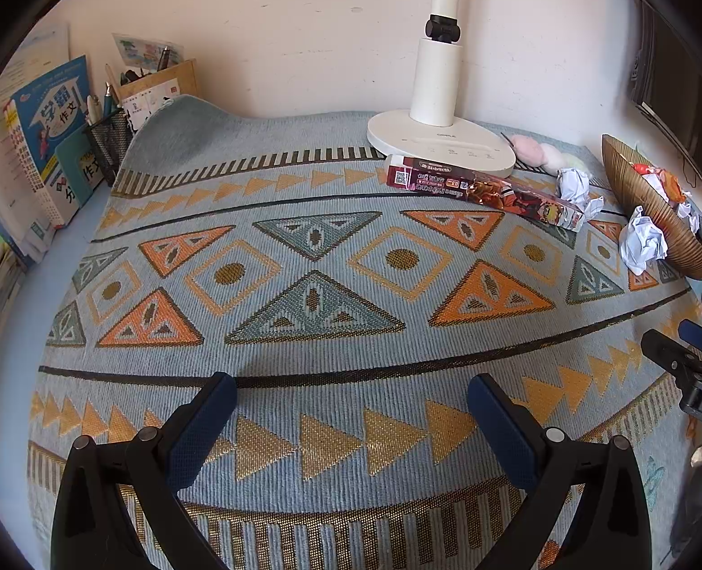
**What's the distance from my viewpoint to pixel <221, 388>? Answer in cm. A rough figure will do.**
9 centimetres

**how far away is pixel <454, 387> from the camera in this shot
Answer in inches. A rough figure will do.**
4 inches

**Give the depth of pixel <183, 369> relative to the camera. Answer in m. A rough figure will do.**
0.11 metres

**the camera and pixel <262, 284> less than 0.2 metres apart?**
yes

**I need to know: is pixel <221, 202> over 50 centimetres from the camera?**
no

